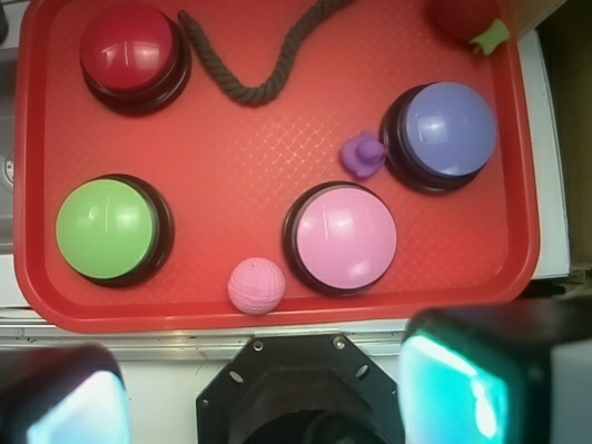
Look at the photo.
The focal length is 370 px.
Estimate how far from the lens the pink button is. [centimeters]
About 25.7 cm from the camera.
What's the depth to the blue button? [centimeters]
I'd estimate 26.9 cm.
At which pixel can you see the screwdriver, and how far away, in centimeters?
I can't see the screwdriver here.
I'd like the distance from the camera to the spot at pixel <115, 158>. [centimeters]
Somewhere near 28.0 cm.
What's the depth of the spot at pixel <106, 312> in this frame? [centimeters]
Close to 26.4 cm.
